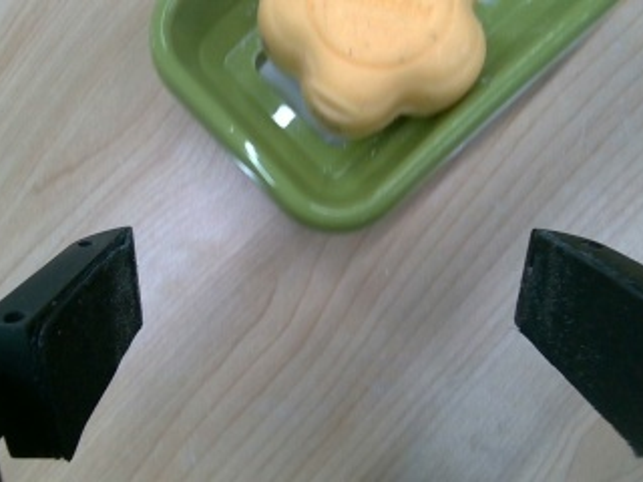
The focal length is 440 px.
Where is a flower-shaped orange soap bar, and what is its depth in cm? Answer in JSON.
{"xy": [382, 57], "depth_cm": 11.1}
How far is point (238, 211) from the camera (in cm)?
16.1
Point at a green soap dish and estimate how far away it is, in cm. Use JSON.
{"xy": [338, 183], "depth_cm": 14.1}
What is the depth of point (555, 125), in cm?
15.1
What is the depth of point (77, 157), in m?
0.167
